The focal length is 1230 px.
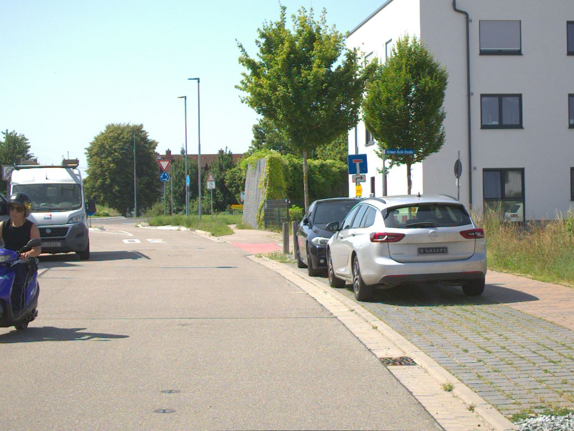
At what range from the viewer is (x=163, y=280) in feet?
74.7

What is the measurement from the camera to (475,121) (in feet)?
155

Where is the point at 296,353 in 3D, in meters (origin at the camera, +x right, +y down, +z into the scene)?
(0.10, 1.37, 12.29)

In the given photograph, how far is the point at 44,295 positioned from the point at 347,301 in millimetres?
5638

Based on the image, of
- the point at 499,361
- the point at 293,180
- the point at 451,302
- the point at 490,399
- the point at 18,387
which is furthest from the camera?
the point at 293,180

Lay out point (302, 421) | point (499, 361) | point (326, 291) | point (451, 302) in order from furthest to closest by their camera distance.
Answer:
point (326, 291) > point (451, 302) > point (499, 361) > point (302, 421)

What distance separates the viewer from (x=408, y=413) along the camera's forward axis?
895 cm

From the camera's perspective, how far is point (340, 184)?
7961cm

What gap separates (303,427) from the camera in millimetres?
8372

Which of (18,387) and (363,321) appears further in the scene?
(363,321)

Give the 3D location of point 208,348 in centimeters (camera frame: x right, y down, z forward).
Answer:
(-80, 135, 1262)

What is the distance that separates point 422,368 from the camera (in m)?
11.2

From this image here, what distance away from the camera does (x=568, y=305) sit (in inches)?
632

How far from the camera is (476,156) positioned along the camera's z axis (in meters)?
47.1

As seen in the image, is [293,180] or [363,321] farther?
[293,180]

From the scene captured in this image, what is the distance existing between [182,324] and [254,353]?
112 inches

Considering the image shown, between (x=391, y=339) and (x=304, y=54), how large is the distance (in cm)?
1733

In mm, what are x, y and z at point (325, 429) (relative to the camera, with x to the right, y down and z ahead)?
(262, 1441, 8335)

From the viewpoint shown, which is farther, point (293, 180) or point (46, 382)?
point (293, 180)

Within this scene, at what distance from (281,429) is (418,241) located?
28.0 feet

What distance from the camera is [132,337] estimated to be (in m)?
13.7

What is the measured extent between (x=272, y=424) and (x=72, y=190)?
83.6 feet

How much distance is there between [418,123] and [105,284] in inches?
708
